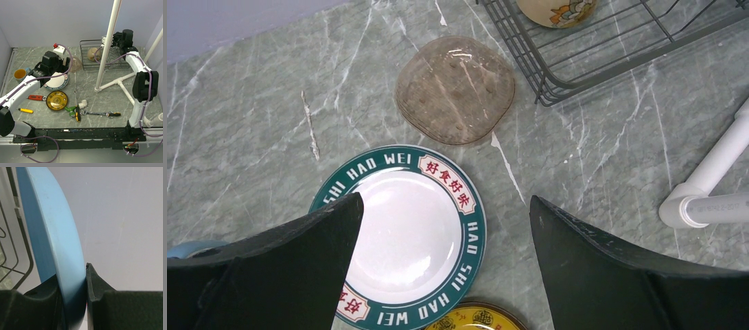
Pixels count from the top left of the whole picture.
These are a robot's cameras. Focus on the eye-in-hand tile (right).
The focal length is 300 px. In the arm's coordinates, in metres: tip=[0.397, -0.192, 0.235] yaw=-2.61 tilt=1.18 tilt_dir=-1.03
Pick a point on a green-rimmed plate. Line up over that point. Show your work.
Green-rimmed plate: at (407, 234)
Where the gripper would land: (457, 232)
Gap right in the picture ≈ -0.057 m
Gap up in the picture ≈ -0.002 m
Picture right, in the arm's axes = (cos(yaw), sin(yaw)) = (cos(-2.61), sin(-2.61)) = (-0.862, -0.507)
Picture up, in the arm's axes = (-sin(yaw), cos(yaw)) = (0.507, -0.862)
Move = gap right · picture right + gap up · picture up = -0.057 · (-0.862, -0.507) + (-0.002) · (0.507, -0.862) = (0.048, 0.031) m
Goal = tip + move = (0.397, -0.192) + (0.048, 0.031) = (0.445, -0.161) m
Distance to move = √(0.048² + 0.031²) = 0.057 m
Lined up before the move (within 0.02 m)? 0.057 ≥ 0.02, so no
